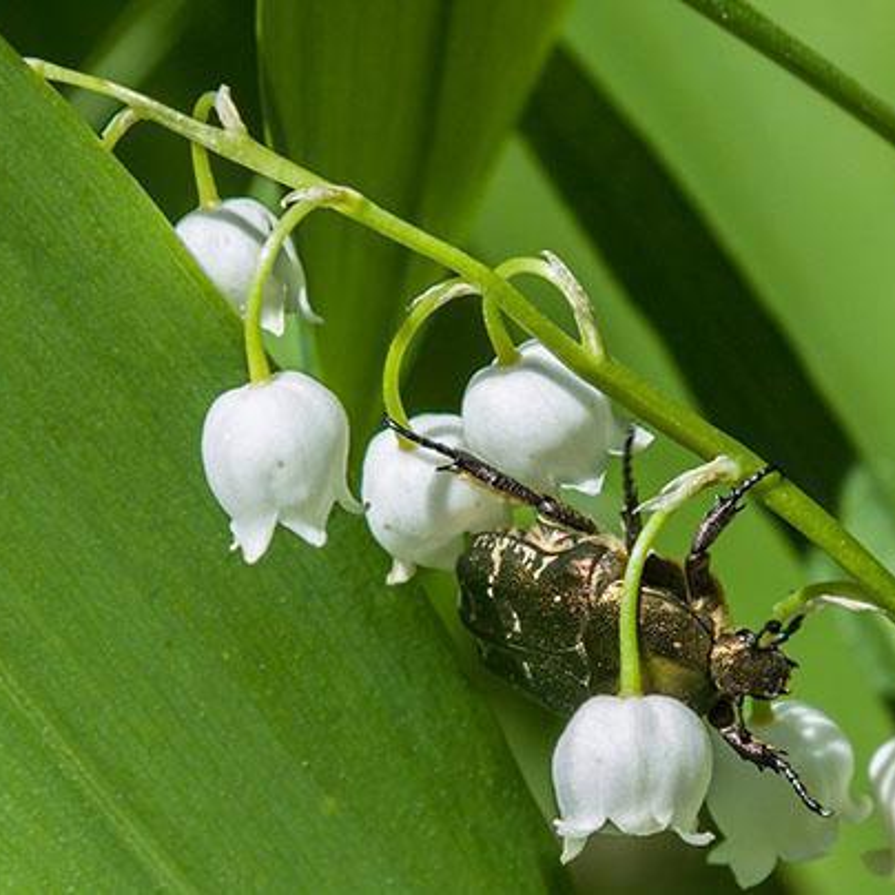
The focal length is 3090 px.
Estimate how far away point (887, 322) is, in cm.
20.7
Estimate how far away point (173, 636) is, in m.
0.153
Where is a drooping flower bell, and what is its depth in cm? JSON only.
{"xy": [278, 459], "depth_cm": 14.7}
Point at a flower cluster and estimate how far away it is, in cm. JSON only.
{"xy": [559, 453], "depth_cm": 15.1}
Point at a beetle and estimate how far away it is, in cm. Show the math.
Position in the image: (577, 610)
Edges: (386, 424), (829, 809)
Size in pixels = sqrt((829 - 386)^2 + (809 - 424)^2) = 587 px
True size ≈ 3.0 cm
Distance from the camera = focal length * true size / size in pixels = 3090 * 3.0 / 587 = 15.8 cm
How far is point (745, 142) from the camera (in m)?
0.208
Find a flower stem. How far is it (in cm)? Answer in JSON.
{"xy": [650, 415], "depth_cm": 14.6}
